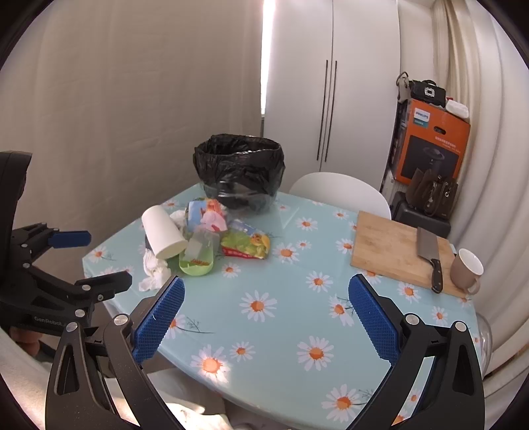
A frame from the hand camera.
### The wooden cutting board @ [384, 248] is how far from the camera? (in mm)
449

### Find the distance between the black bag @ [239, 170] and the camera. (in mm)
458

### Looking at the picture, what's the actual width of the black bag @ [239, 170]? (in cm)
23.7

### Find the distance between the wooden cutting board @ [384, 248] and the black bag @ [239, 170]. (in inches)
16.0

